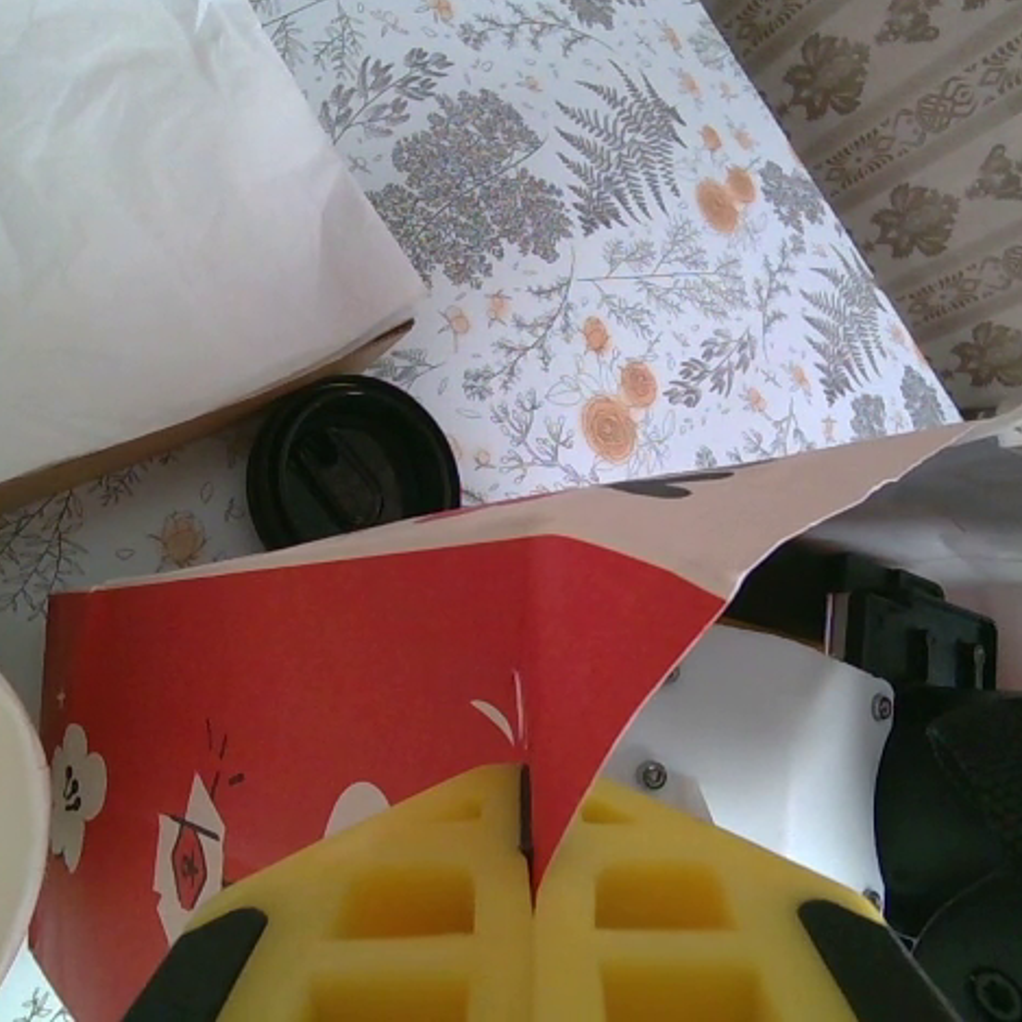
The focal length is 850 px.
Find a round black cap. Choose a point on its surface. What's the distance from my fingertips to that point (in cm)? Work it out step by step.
Where the fingertips would meet: pixel (531, 811), depth ≈ 9.4 cm
Round black cap: pixel (351, 460), depth ≈ 35.8 cm
Ahead = object depth - fingertip depth = 35.8 - 9.4 = 26.4 cm
Right of the fingertips ≈ -7.1 cm
Down from the fingertips ≈ -5.1 cm
Total distance = sqrt(ahead^2 + right^2 + down^2) = sqrt(26.4^2 + (-7.1)^2 + (-5.1)^2) = 27.8 cm
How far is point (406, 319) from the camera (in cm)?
34.3
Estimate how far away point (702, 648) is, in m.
0.167
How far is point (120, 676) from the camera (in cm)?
21.4
